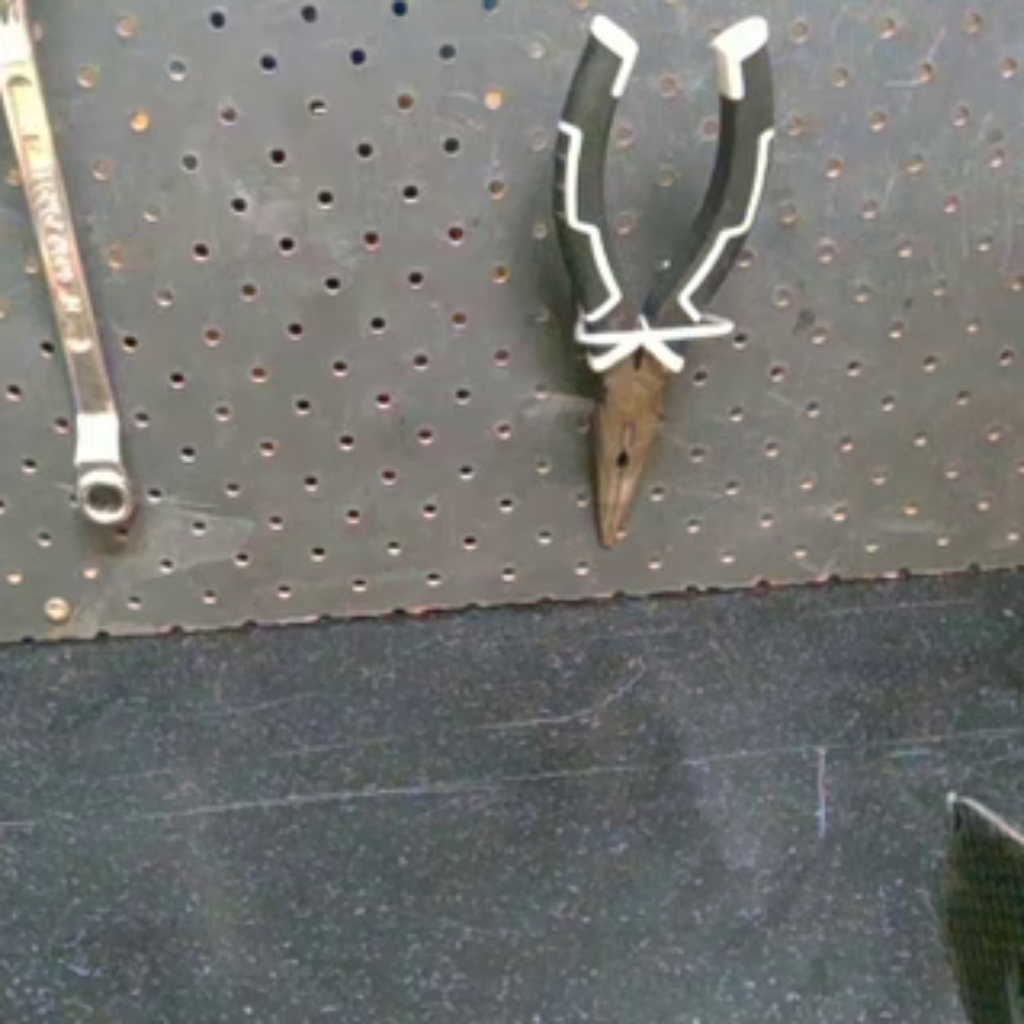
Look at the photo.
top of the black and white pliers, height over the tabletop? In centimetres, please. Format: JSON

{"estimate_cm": 19}

